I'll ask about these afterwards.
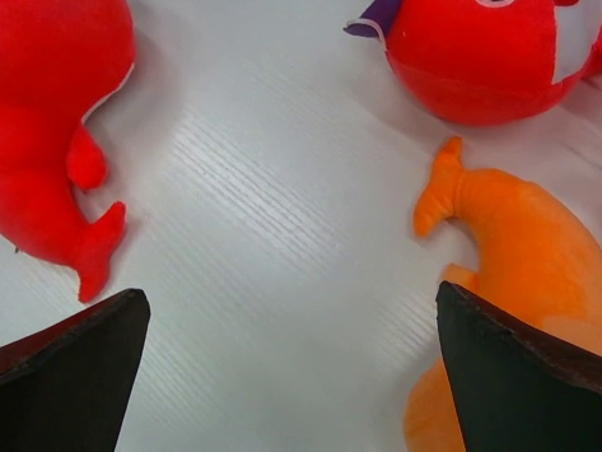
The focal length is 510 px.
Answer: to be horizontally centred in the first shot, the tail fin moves right.
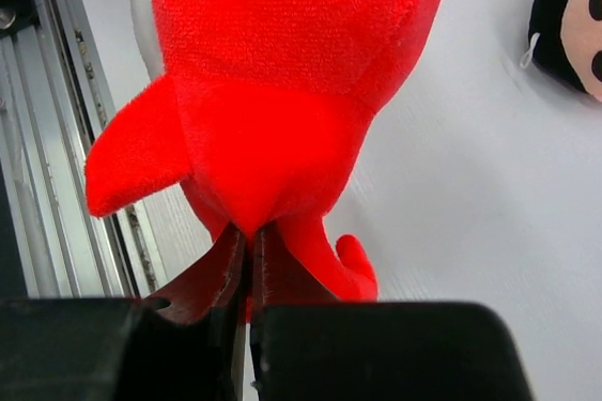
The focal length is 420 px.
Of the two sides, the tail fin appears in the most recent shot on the left.
